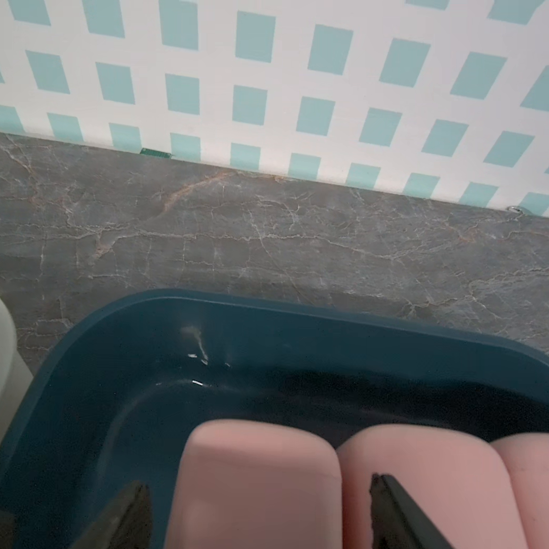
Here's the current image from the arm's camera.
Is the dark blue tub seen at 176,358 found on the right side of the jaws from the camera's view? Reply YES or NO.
NO

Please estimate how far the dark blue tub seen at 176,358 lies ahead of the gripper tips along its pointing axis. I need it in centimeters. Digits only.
10.0

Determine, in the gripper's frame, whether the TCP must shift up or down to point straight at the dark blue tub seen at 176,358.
down

